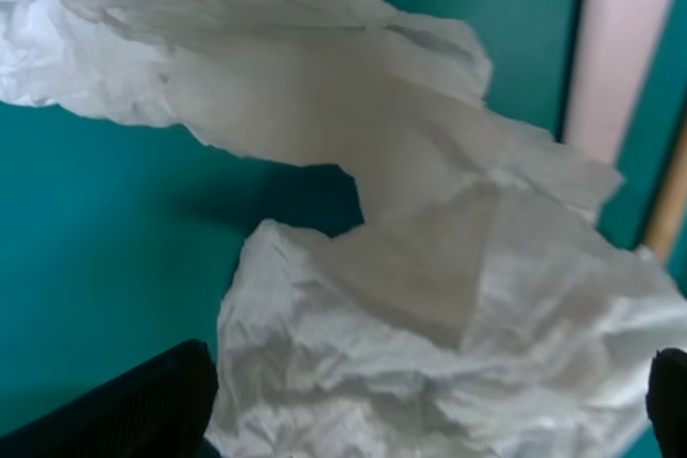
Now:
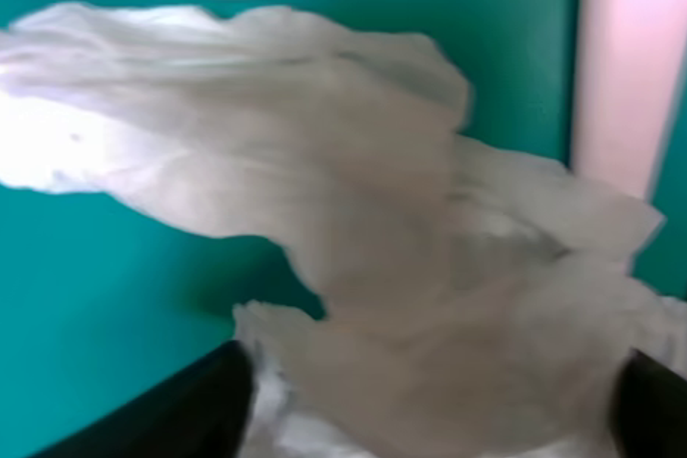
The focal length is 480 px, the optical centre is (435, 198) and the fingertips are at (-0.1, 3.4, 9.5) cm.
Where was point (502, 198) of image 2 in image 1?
[507, 155]
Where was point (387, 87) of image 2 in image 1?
[427, 57]
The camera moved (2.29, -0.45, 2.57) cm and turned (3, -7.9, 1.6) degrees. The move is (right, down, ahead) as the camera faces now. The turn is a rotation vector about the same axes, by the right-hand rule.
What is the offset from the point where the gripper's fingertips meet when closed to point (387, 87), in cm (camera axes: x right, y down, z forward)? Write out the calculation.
Match in image 1: (427, 57)
Lens distortion: small
With the camera's turn undone = (427, 57) rotated by (-3, 7.9, -1.6) degrees = (490, 82)
Parallax in x = 490 - 387 = 103 px
Pixels from centre = 490 - 435 = 55 px
Depth = (focal length * move right - pixels from centre * move ahead) / parallax = (480 * 2.29 - 55 * 2.57) / 103 = (1099.2 - 141.35) / 103 = 957.85 / 103 = 9.3 cm
Right of the camera = (x - centre x) * depth / focal length = (387 - 435) * 9.3 / 480 = -0.9 cm
Down from the camera = (y - centre y) * depth / focal length = (87 - 198) * 9.3 / 480 = -2.2 cm
Offset = (right, down, depth) - fingertips = (-0.9, -2.2, 9.3) - (-0.1, 3.4, 9.5) = (-0.8, -5.6, -0.2) cm
If I closed now, would that point be between the fingertips? no
